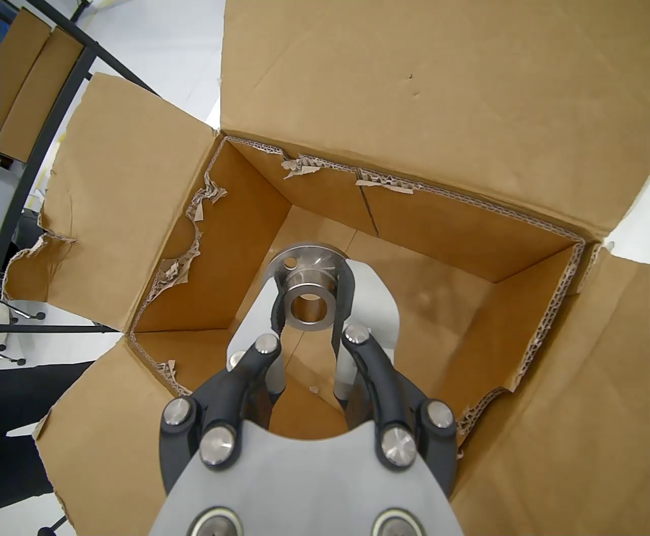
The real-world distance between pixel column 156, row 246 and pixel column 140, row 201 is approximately 4 cm.
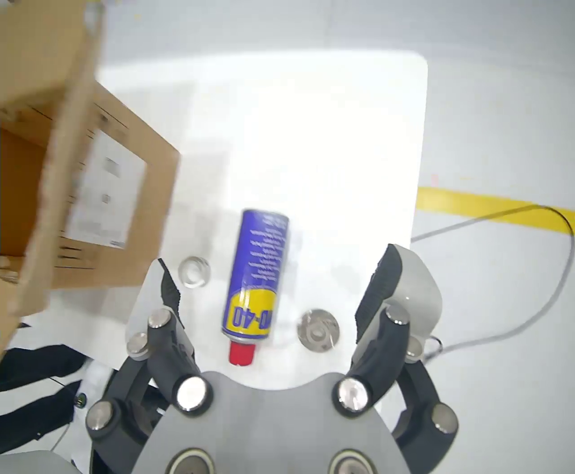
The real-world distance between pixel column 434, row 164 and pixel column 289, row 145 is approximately 82 cm.
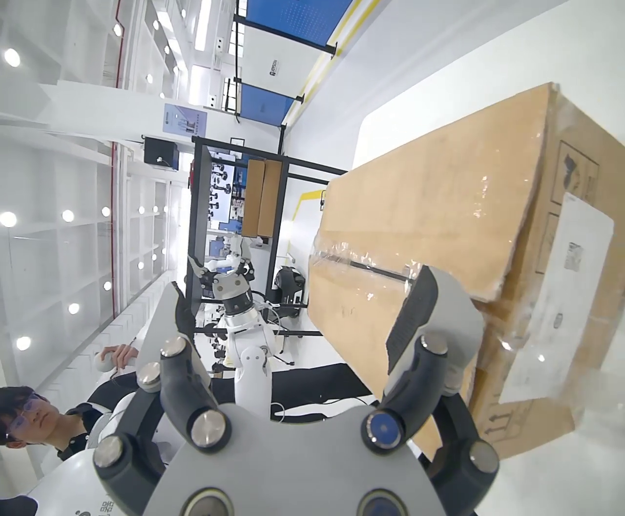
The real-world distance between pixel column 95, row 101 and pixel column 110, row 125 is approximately 34 cm.
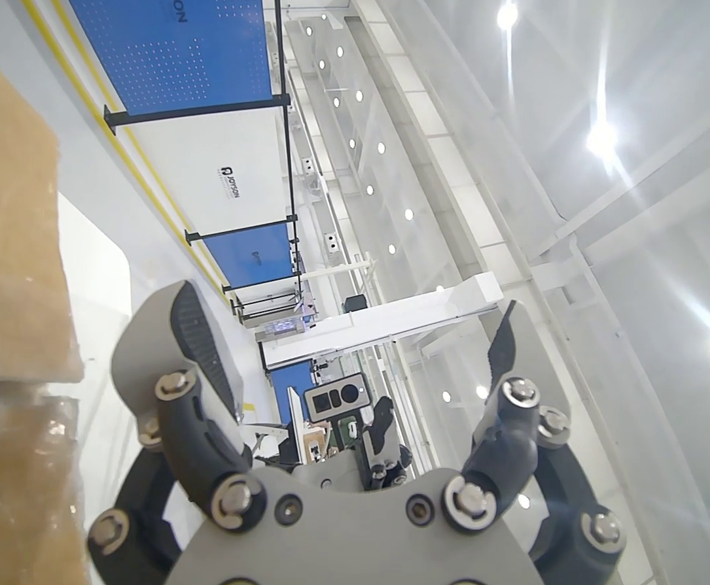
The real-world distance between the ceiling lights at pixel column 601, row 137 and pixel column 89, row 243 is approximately 796 cm.
